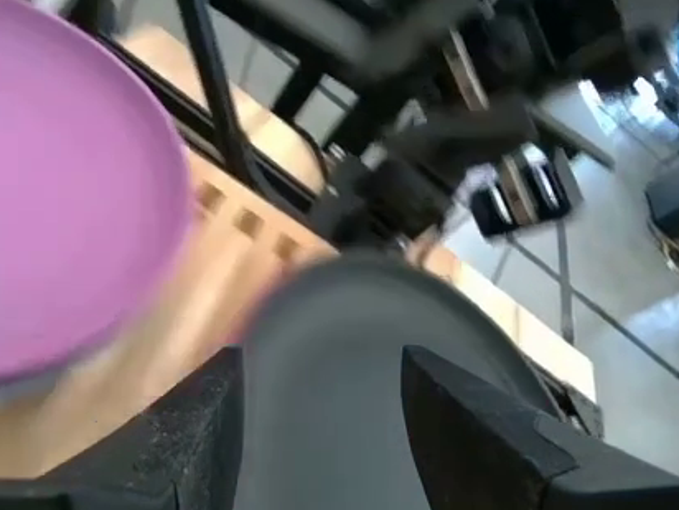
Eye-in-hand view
Question: please estimate depth for the point at x=641, y=200
Answer: The depth is 4.86 metres.

Question: Work out how far the point at x=632, y=124 is from the camera's viewpoint.
Answer: It's 5.66 metres away.

Question: What's the distance from my viewpoint to the point at x=646, y=370?
Answer: About 2.99 metres from the camera.

Question: Check whether the distance from the camera to the point at x=554, y=119 exceeds 0.38 metres.
Answer: yep

Question: How far apart are the point at x=641, y=200 and the point at x=554, y=119 in real space, point to point?
Answer: Best guess: 4.49 metres.

Question: Distance of the point at x=673, y=273 from the lens?
Answer: Looks like 4.17 metres.

